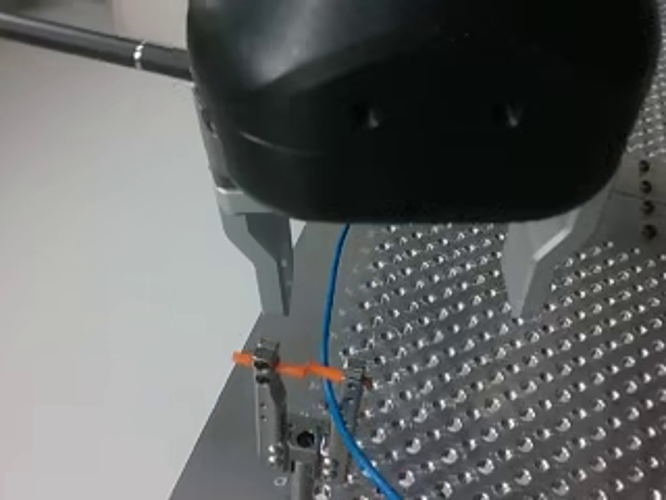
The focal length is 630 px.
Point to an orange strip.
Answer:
(292, 367)

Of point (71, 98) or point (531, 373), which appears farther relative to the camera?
point (71, 98)

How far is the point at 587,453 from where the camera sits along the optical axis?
0.345 meters

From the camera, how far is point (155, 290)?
3.906 feet

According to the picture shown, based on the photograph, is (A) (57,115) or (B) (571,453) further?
(A) (57,115)

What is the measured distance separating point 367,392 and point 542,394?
0.343ft

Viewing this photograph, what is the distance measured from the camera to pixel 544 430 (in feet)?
1.167

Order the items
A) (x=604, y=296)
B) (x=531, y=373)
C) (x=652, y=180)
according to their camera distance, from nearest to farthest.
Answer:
(x=531, y=373)
(x=604, y=296)
(x=652, y=180)

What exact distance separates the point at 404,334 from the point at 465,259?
0.282 feet

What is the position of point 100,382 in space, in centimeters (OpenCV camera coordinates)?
(-37.9, 21.6, 104.4)

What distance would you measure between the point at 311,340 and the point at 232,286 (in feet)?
2.714

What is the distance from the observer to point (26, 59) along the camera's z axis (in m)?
1.809

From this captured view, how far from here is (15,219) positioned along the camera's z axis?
4.408 ft

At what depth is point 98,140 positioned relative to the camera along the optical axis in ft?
5.125

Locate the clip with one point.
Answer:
[309, 415]

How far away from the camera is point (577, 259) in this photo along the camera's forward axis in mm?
459

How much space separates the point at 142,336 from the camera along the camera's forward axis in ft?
3.645

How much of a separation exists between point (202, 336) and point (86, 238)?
14.92 inches

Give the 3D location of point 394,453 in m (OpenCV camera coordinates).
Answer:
(0.033, 0.110, 0.339)
